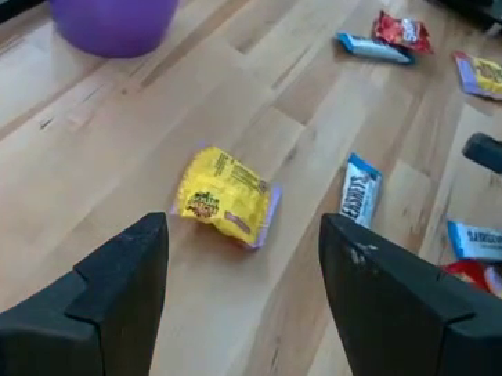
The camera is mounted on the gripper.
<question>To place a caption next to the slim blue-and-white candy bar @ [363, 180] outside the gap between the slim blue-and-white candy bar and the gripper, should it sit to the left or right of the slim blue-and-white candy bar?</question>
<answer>Right</answer>
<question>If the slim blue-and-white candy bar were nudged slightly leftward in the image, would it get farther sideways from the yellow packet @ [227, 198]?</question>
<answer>No</answer>
